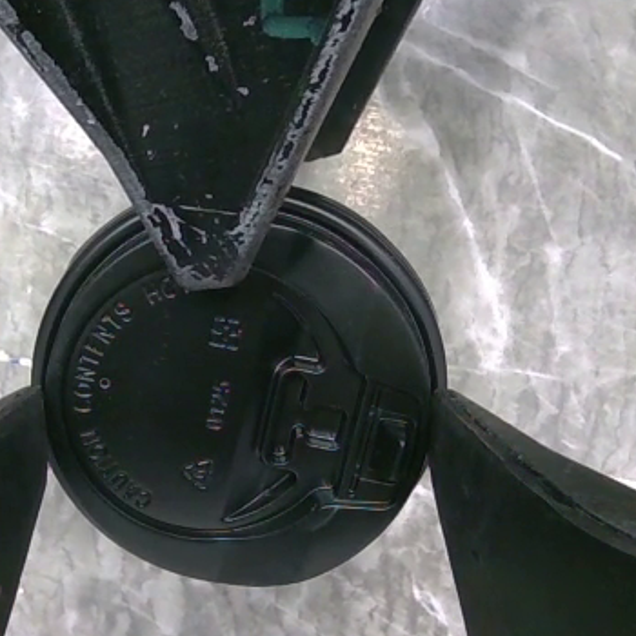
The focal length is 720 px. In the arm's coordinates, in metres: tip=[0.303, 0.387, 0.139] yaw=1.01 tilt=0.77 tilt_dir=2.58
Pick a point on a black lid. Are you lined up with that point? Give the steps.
Black lid: pixel (238, 431)
Where the gripper would land, going straight down: (237, 406)
Gap right in the image ≈ 0.000 m
Gap up in the image ≈ -0.004 m
Image right, in the arm's axes = (cos(yaw), sin(yaw)) = (cos(1.01), sin(1.01)) = (0.532, 0.847)
Image up, in the arm's axes = (-sin(yaw), cos(yaw)) = (-0.847, 0.532)
Move = gap right * image right + gap up * image up = 0.000 * (0.532, 0.847) + (-0.004) * (-0.847, 0.532) = (0.003, -0.002) m
Goal = tip + move = (0.303, 0.387) + (0.003, -0.002) = (0.306, 0.385) m
Distance to move = sqrt(0.003^2 + (-0.002)^2) = 0.004 m
Lined up (within 0.02 m)? 0.004 < 0.02, so yes
